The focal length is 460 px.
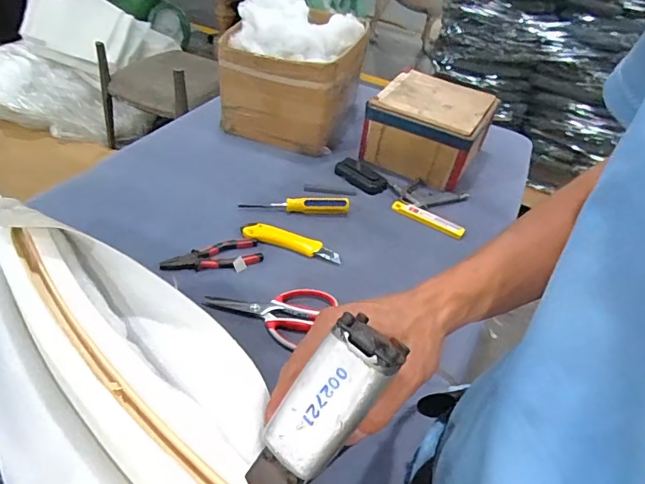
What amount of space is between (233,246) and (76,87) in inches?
79.78

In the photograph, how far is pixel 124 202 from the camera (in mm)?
799

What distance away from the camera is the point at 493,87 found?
2061 mm

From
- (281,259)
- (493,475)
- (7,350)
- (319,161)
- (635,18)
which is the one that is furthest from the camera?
(635,18)

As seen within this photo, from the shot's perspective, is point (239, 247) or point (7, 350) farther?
point (239, 247)

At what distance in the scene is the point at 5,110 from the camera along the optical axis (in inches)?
80.12

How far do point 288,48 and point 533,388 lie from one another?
2.630 ft

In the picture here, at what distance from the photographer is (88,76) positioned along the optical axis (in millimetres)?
2287

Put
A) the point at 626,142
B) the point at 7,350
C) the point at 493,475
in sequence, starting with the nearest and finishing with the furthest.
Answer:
the point at 626,142 → the point at 493,475 → the point at 7,350

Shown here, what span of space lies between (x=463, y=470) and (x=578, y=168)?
6.892 ft

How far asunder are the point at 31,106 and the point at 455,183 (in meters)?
2.042

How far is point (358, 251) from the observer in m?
0.775

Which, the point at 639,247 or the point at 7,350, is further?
the point at 7,350

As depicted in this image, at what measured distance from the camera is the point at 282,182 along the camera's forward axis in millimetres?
910

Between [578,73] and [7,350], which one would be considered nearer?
[7,350]

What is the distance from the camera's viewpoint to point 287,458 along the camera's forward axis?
10.16 inches

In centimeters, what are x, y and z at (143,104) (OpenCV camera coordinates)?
(-71.0, -54.3, 175.6)

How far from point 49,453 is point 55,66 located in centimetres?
243.6

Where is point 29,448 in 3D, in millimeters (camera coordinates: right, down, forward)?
(-229, 161, 341)

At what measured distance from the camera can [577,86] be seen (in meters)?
2.022

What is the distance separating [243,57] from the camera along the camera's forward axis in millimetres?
872

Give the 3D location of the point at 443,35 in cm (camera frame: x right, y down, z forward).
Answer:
(52.0, -89.7, 202.6)

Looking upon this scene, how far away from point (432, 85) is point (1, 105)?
2.010 m
